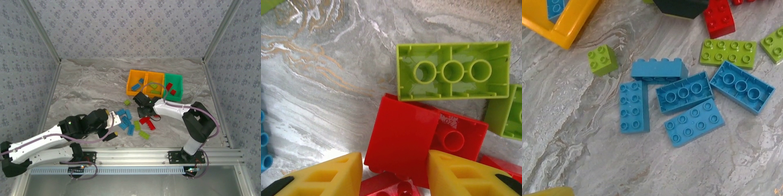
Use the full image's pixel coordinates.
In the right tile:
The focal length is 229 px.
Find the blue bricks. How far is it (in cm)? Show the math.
Pixel: (684, 91)
Edges: (658, 103), (709, 85)
Size in pixels = √((709 - 658)² + (103 - 85)²) = 54 px
Actual size ≈ 6.4 cm
Distance = focal length · actual size / size in pixels = 229 · 6.4 / 54 = 27.1 cm
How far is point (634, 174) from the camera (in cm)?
28.5
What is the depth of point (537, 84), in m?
0.355
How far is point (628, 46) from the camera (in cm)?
32.2
